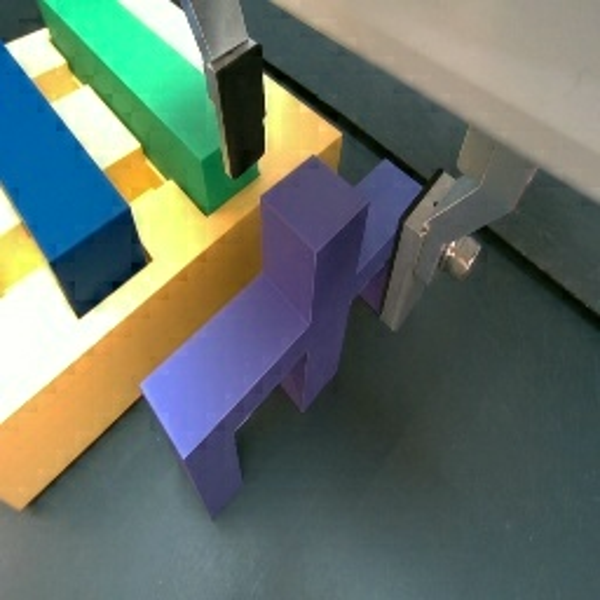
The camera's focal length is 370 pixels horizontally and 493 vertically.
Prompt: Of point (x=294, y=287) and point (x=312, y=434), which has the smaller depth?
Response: point (x=294, y=287)

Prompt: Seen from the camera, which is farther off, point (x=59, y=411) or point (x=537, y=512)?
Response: point (x=537, y=512)

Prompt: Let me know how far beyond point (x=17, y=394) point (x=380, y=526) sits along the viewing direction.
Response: 33 mm

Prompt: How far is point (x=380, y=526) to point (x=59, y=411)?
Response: 157 mm

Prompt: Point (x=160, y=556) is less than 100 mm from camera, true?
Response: no

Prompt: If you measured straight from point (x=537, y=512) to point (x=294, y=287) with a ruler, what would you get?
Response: 157 mm

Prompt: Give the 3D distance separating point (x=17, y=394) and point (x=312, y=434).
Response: 137 mm

